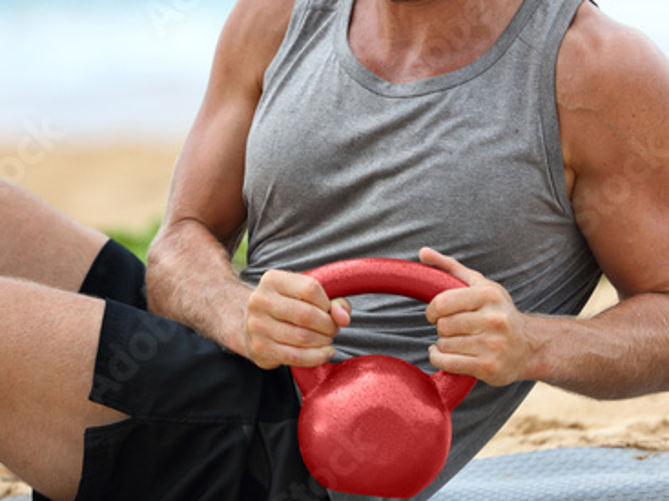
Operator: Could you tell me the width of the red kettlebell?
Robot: 0.15 meters
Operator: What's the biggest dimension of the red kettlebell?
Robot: 0.22 meters
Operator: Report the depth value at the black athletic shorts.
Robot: 1.52 meters
